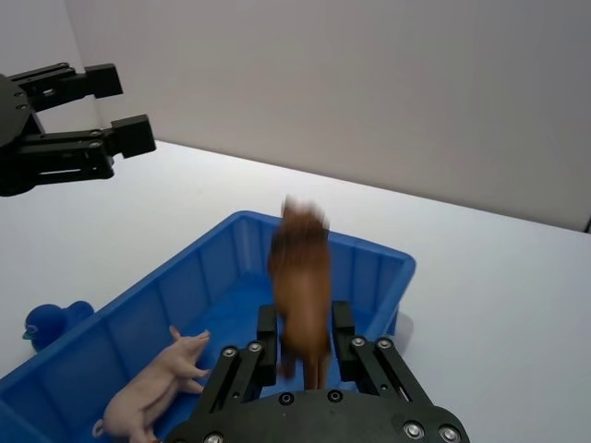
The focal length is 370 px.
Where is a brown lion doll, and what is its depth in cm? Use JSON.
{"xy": [301, 272], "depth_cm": 16.1}
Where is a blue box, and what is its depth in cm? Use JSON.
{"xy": [379, 252], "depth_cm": 29.2}
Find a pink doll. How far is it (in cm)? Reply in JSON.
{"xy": [157, 384], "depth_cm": 23.1}
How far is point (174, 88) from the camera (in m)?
0.645
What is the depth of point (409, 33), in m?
0.433
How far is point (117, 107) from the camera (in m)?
0.747
